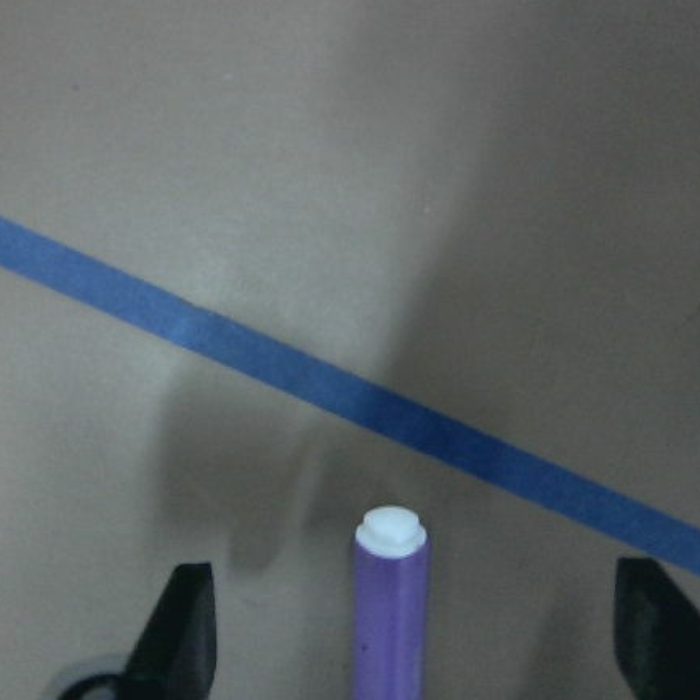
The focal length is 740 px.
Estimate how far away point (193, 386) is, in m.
0.16
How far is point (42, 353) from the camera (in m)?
0.16
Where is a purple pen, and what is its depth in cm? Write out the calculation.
Position in the image: (390, 607)
Opposite edges: (354, 602), (424, 603)
Size in the image = sqrt((424 - 354)^2 + (603 - 602)^2) = 70 px
True size: about 1.5 cm
Distance from the camera = focal length * true size / size in the image = 740 * 1.5 / 70 = 15.9 cm
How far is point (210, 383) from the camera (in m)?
0.16
